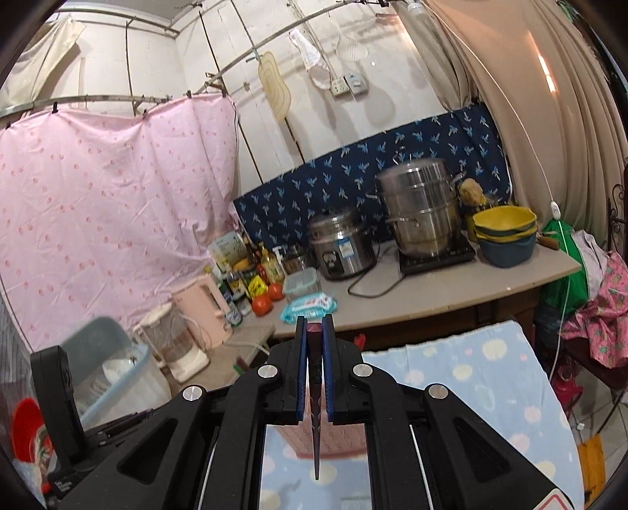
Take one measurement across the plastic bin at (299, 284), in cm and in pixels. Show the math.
Physical span: about 14.9 cm
Opposite edges: (283, 290), (318, 278)
Span in pixels = sqrt((318 - 283)^2 + (290 - 278)^2) = 37 px
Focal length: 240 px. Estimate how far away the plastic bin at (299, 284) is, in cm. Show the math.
Depth = focal length * physical span / span in pixels = 240 * 14.9 / 37 = 96.6 cm
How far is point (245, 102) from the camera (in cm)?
116.1
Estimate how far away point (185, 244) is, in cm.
100.3
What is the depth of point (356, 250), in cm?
95.1
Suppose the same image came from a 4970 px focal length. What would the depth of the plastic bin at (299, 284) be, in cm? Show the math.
Depth = focal length * physical span / span in pixels = 4970 * 14.9 / 37 = 2001.4 cm
